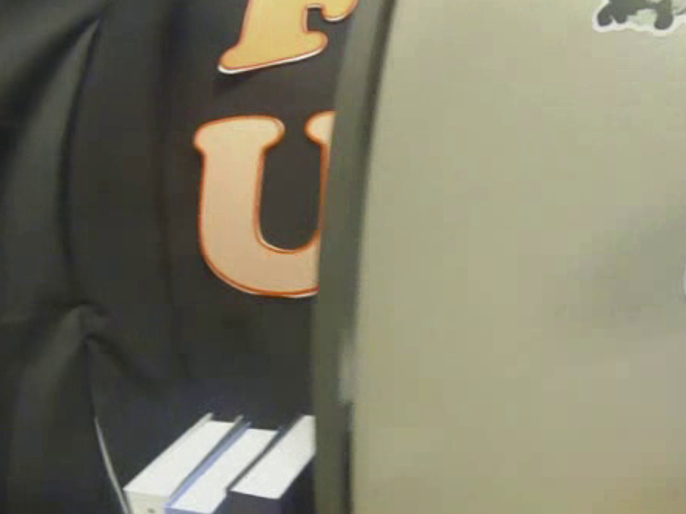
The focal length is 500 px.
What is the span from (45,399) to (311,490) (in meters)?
0.616

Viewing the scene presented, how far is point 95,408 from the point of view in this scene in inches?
29.83

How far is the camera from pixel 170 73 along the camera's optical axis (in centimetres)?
77.0

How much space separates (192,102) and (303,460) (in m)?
0.666

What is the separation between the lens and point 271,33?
71.0 cm

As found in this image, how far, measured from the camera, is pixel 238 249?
28.22 inches

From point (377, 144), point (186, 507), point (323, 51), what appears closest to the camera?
point (377, 144)

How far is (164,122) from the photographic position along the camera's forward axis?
0.772 m

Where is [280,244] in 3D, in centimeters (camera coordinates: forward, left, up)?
(69.2, 8.8, 2.1)

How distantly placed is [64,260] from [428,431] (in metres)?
0.762

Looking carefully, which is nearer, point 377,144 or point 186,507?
point 377,144

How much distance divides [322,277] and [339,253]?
0.050ft

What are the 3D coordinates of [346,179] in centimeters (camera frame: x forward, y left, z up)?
(22.8, -0.1, 4.1)

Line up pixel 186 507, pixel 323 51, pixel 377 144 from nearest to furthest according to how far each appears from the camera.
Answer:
1. pixel 377 144
2. pixel 186 507
3. pixel 323 51

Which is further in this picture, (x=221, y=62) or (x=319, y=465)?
(x=221, y=62)

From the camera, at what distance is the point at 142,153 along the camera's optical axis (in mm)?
769

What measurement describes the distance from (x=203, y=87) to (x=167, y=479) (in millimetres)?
668

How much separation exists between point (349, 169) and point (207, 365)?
0.610 m

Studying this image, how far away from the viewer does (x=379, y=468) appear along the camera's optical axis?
0.211 metres

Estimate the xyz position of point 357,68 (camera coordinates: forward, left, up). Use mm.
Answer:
(228, -2, 106)

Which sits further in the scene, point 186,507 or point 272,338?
point 272,338

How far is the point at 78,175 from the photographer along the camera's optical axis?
75.5cm

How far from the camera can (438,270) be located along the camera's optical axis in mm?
182
